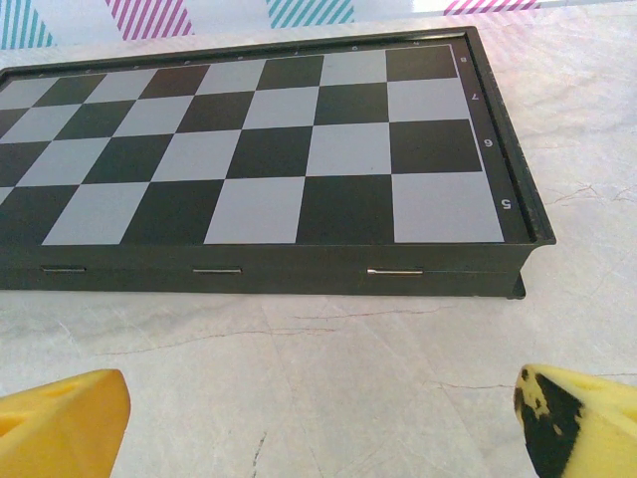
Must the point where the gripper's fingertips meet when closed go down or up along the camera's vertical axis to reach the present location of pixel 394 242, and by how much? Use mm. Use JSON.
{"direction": "up", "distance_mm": 34}

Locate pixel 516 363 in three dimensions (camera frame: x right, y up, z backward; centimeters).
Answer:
(8.2, -5.0, -15.8)

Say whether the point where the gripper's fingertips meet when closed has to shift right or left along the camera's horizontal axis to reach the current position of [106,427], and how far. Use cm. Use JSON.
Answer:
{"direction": "left", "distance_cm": 4.7}

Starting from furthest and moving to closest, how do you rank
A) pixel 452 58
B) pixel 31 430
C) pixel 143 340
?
pixel 452 58
pixel 143 340
pixel 31 430

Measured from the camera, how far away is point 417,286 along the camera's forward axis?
0.573ft

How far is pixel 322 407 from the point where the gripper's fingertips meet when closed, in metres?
0.072

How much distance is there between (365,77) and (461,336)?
0.157m

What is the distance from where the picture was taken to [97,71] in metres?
0.287

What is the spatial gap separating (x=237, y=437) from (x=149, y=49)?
0.396m

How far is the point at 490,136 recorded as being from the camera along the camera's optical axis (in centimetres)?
18.6

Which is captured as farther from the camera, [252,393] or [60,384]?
[252,393]

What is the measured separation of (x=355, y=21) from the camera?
0.395m

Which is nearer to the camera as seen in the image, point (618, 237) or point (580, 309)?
point (580, 309)

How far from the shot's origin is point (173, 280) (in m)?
0.189

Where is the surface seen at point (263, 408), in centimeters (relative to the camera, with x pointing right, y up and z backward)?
(-2.1, -6.9, -16.0)

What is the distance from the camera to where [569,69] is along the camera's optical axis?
285mm

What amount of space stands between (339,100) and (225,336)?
14.2cm

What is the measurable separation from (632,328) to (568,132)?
0.134 meters

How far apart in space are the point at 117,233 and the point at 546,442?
174 millimetres

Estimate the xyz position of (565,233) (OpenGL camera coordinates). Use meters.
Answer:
(0.126, 0.003, -0.195)

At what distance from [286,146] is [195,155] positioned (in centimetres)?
4.8

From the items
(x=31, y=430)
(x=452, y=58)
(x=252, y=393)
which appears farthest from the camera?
(x=452, y=58)

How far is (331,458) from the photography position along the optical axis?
145 millimetres

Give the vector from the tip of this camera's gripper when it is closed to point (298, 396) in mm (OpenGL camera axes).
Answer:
(-8, -30, -68)

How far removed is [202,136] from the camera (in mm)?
216

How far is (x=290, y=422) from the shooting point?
15.5 cm
